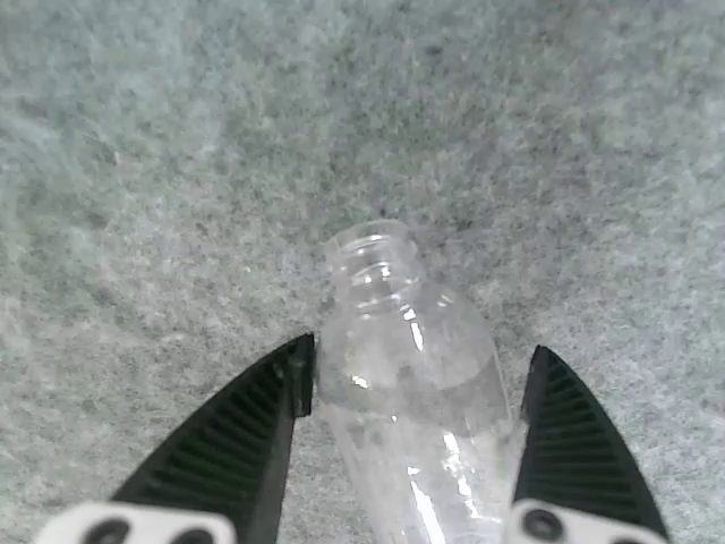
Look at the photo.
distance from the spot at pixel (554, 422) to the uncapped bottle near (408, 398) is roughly 4.5 cm
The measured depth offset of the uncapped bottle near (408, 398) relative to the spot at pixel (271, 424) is 3.6 cm.
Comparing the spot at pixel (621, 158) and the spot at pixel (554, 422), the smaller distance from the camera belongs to the spot at pixel (554, 422).
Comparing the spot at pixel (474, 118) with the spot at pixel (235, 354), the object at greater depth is the spot at pixel (235, 354).
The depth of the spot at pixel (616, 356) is 14.1 cm.
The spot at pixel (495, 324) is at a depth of 13.7 cm.
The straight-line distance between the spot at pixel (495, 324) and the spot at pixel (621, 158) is 5.1 cm.
